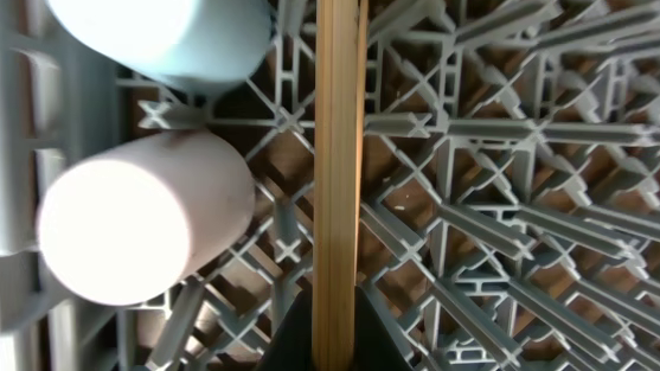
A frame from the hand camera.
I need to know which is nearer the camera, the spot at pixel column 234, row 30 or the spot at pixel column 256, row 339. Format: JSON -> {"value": "spot at pixel column 234, row 30"}
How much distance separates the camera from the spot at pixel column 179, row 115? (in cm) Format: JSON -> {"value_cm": 16.4}
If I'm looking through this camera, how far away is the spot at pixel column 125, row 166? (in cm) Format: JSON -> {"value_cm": 13.4}
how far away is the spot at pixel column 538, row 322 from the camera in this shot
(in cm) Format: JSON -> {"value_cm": 27.2}
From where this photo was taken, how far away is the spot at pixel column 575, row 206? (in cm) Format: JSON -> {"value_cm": 26.2}
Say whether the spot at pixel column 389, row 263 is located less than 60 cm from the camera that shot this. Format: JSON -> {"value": true}
